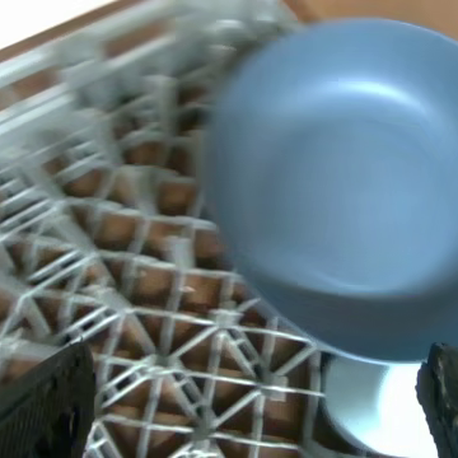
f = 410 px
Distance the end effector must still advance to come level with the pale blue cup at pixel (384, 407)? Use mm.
124 millimeters
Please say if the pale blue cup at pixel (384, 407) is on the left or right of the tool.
right
